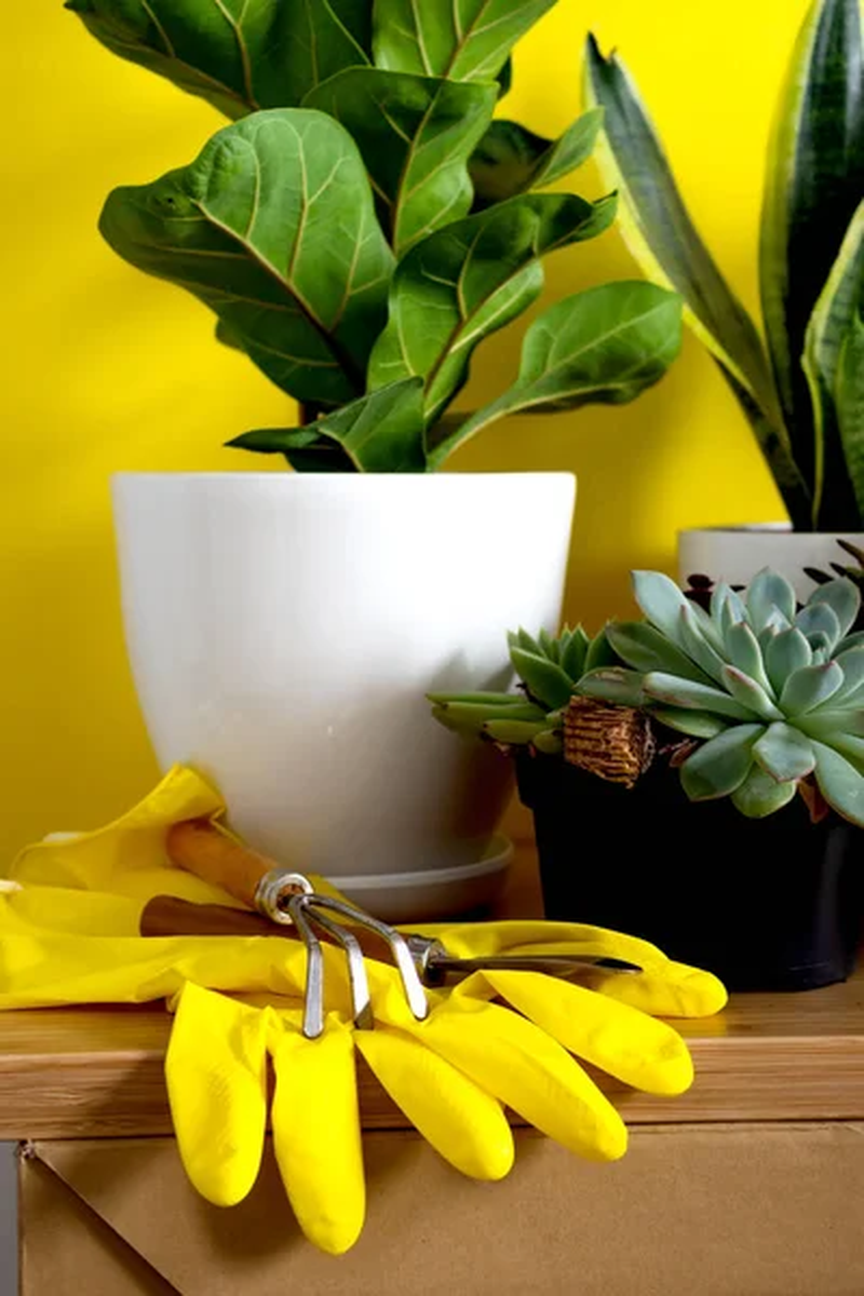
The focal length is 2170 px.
What's the camera's distance to the glove finger seen at [536, 938]? A rough figure will do. Say it as you would aloud.
Answer:
Seventy-seven centimetres
What's the distance from my viewpoint to the pot saucer? A rough figure will do. Say it as you would aloud.
Answer:
Eighty-eight centimetres
What's the camera depth reading for the white ceramic pot seen at [342, 659]? A rough figure will do. Say it as you would aloud.
Answer:
Eighty-four centimetres
how far away is the pot rim seen at [340, 478] from the camera in this shot
A rough figure will do. Say it as you would aloud.
Answer:
Eighty-two centimetres
Give me the depth of the large green leaf seen at [685, 262]. A rough figure will do. Say it as you would aloud.
Answer:
Ninety-eight centimetres
Estimate how far from the lens the surface at [731, 1098] is. A rough figure will do. Say it as you would aloud.
Answer:
Seventy centimetres
What's the distance to the surface at [389, 988] from the camera position? A rough figure will do. Say it as you would aloud.
Answer:
Seventy-two centimetres
